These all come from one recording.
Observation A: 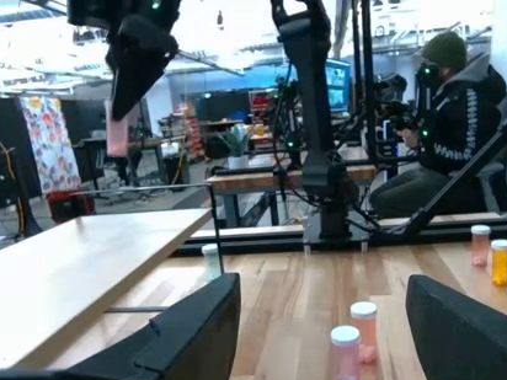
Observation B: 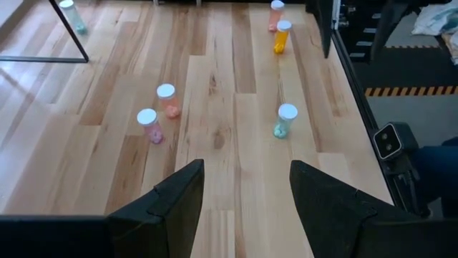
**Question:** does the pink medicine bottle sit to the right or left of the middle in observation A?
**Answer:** right

